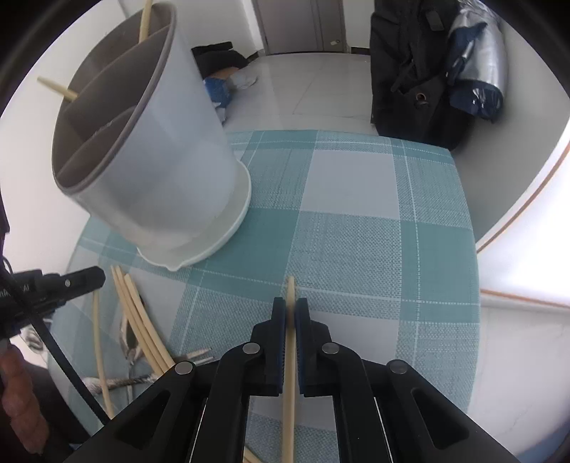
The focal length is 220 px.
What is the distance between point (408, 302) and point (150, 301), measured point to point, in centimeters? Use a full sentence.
Point (408, 302) and point (150, 301) sit about 18.5 centimeters from each other.
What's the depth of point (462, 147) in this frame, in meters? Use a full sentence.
In camera coordinates, point (462, 147) has a depth of 0.264 meters.
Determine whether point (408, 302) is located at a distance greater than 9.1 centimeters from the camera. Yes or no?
Yes
